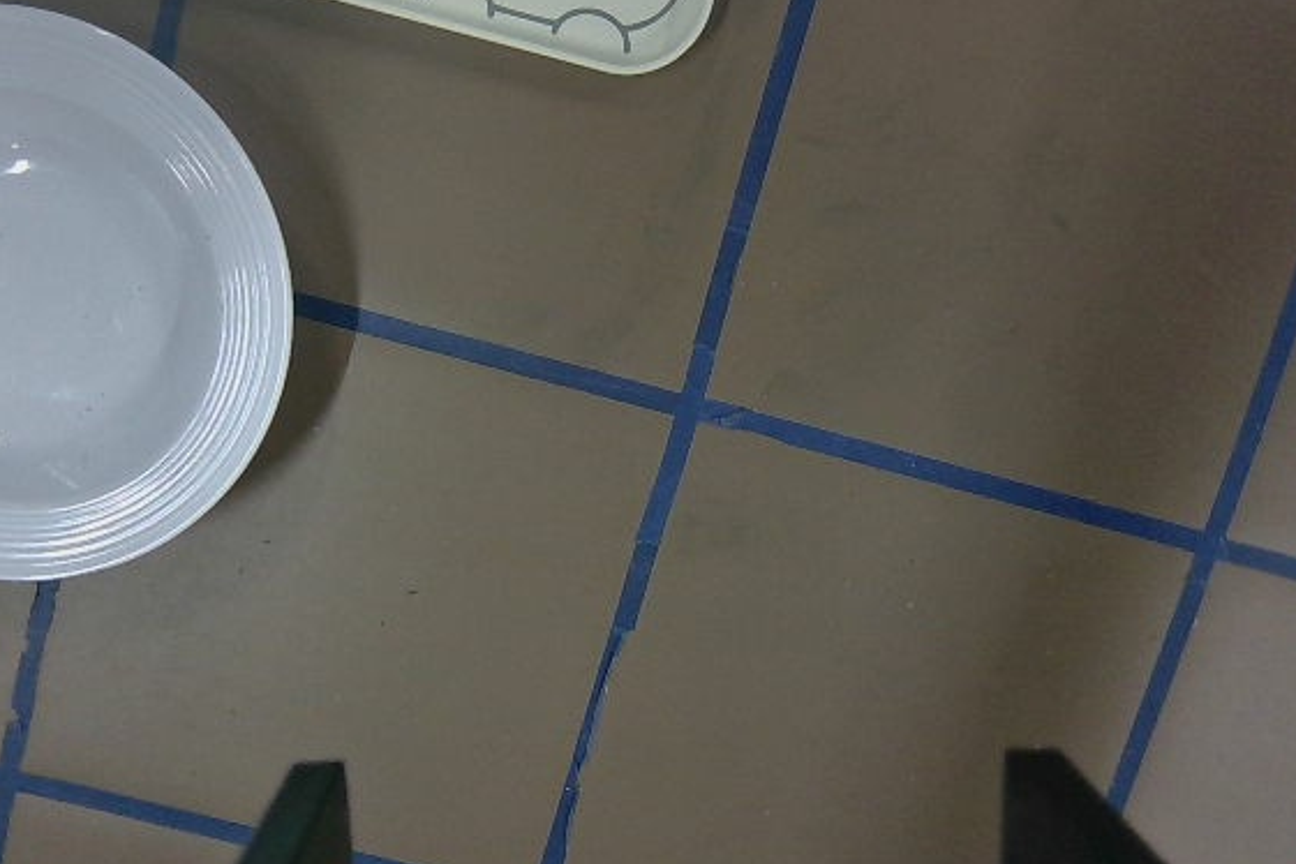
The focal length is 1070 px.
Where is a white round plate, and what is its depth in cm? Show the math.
Location: (42, 287)
Edges: (70, 19), (70, 576)
Size in the image = 576 - 19 = 557 px
Real size ~ 22.0 cm
Distance = focal length * real size / size in the image = 1070 * 22.0 / 557 = 42.3 cm
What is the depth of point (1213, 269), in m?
0.45
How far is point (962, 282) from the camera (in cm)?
45.1
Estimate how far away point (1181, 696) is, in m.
0.48
